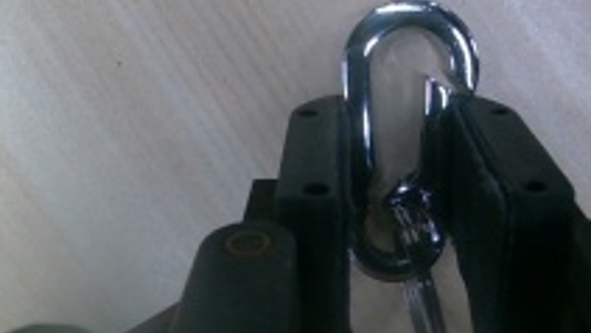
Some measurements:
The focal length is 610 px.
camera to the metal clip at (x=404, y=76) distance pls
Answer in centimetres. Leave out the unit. 9.0
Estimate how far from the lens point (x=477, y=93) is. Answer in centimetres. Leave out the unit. 10.0
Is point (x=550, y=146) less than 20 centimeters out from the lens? Yes.
